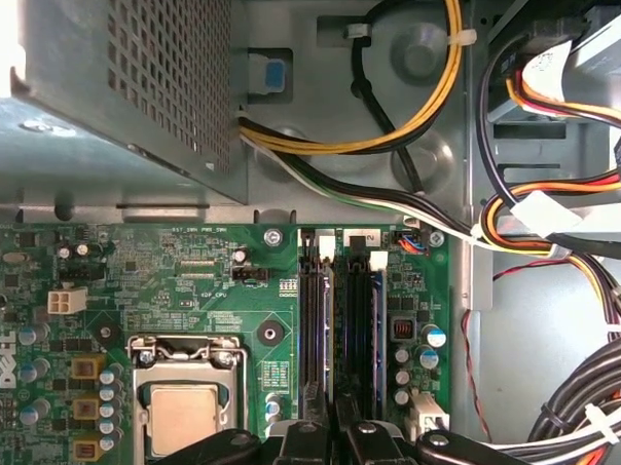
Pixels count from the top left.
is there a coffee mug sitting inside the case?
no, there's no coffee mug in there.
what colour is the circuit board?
green
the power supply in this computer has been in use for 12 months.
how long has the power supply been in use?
it's been in use for 12 months.
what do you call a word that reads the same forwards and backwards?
it's called a palindrome.
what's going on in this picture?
it's a view down into an open desktop computer, with a green circuit board, a metal box with holes in it, bundles of cables and a black gripper reaching in at the bottom.
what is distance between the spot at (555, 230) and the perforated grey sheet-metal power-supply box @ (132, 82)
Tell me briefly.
approx 11.3 centimetres
